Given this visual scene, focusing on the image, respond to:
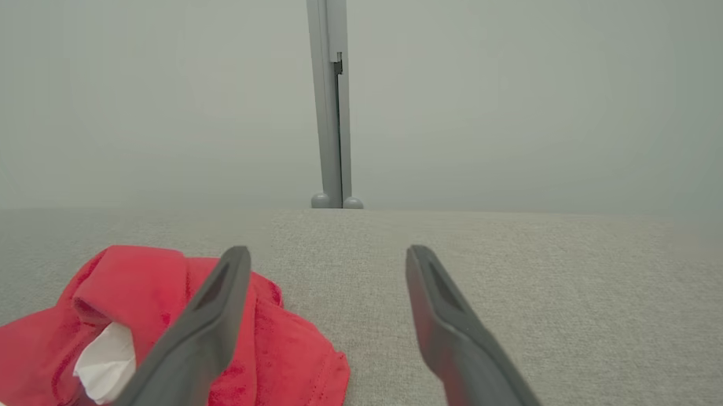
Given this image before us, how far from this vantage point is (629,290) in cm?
32.1

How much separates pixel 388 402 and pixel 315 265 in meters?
0.144

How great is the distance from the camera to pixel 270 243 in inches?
14.66

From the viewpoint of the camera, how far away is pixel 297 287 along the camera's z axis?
0.311 m

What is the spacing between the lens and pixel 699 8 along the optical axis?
57.6 cm

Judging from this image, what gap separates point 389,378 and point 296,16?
0.599 m

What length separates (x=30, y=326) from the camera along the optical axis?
245mm

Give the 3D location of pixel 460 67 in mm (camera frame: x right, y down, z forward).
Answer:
(155, -214, 645)

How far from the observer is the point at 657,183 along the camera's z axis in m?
0.693

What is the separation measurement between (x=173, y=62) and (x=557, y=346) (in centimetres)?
73.4

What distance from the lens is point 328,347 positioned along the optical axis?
0.233 meters

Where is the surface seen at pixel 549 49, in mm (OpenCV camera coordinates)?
(281, -231, 620)

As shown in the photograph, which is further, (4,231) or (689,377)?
(4,231)

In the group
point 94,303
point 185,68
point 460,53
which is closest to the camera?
point 94,303

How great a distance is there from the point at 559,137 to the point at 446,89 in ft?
0.667

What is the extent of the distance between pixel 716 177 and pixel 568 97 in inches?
11.22

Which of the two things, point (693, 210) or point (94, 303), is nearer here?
point (94, 303)

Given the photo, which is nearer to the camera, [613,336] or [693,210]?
[613,336]

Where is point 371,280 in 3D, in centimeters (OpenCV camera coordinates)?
(0.8, 6.5, 32.1)

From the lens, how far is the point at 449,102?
0.671m

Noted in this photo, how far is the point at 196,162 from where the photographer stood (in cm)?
78.1

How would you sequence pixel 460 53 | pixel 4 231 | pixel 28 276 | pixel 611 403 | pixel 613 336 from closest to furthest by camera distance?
pixel 611 403
pixel 613 336
pixel 28 276
pixel 4 231
pixel 460 53

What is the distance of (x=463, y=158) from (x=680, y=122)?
327mm
